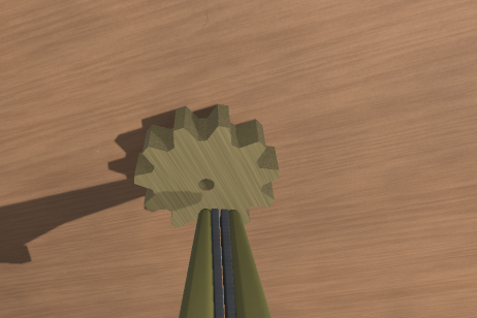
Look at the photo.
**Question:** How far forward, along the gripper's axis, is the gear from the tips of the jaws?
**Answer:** about 1.2 cm

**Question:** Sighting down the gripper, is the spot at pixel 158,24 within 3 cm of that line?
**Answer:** no

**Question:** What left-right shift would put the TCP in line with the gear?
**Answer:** left: 0.3 cm

